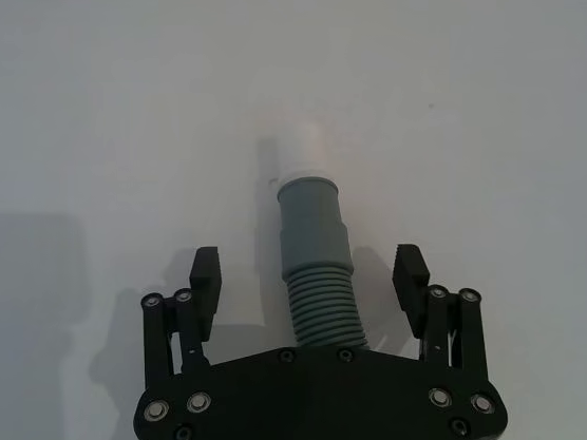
- Find the distance between the grey pipe at (315, 295) and the camera. In metres, please. Round it.
- 0.15 m
- At what distance from the camera does pixel (504, 283) appear, in metres? Round it.
- 0.18 m
- Depth estimate for pixel (191, 15), please. In metres, please. Round it.
- 0.23 m
